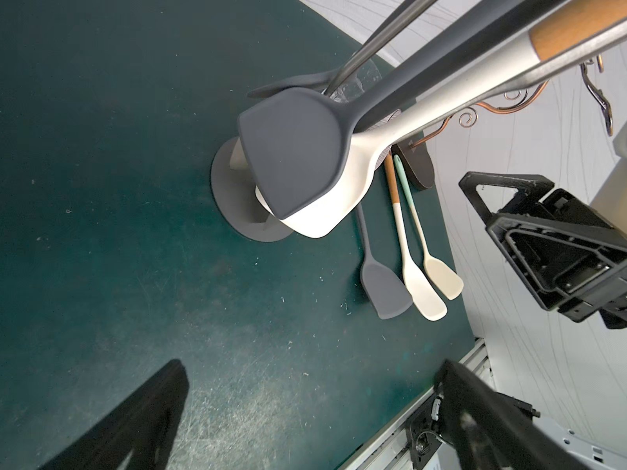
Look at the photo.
[request] Camera-to-point at x=256, y=58 range?
1: 0.384 m
2: 0.673 m
[reply] 1: 0.384 m
[request] The point at x=34, y=75 from the point at x=139, y=21, distance?
1: 0.061 m
2: 0.031 m
3: 0.015 m
4: 0.123 m
[reply] 4: 0.123 m
[request] Which is farther from the spot the photo was taken from, the point at x=378, y=390 or the point at x=505, y=423?
1: the point at x=378, y=390
2: the point at x=505, y=423
[reply] 1: the point at x=378, y=390
[request] How much greater is the camera distance to the point at x=346, y=243 than to the point at x=34, y=75?
1: 0.215 m
2: 0.110 m
[reply] 1: 0.215 m
